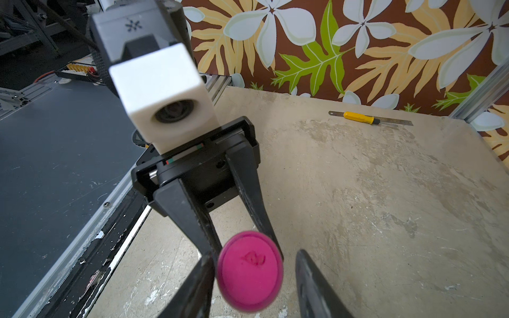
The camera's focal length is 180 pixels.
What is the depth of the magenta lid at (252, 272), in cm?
8.9
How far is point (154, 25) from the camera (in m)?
0.073
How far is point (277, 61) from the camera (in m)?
0.556
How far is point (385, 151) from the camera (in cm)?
42.3
